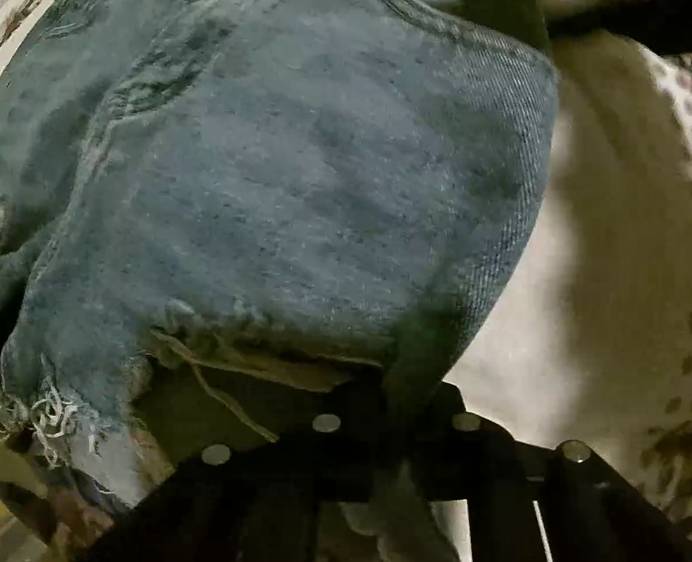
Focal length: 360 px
Operator: At which pixel can you see the denim shorts, and how far away, in metres? (Use unknown if it's out of view.)
Robot: [283, 168], 0.130 m
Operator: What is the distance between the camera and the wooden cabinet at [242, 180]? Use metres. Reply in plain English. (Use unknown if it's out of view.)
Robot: unknown
